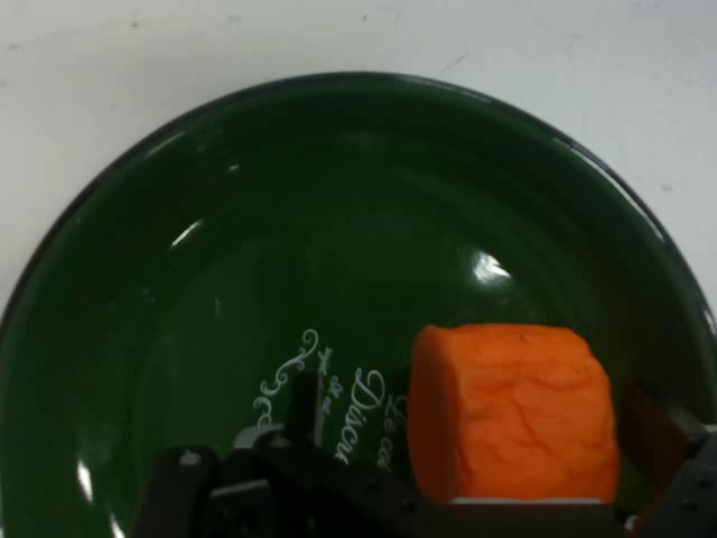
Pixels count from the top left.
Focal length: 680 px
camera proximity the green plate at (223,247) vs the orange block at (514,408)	orange block
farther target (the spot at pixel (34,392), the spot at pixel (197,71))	spot at pixel (197,71)
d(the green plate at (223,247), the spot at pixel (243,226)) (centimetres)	1
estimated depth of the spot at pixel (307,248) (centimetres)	24
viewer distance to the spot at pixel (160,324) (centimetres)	23
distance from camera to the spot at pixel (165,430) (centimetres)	23
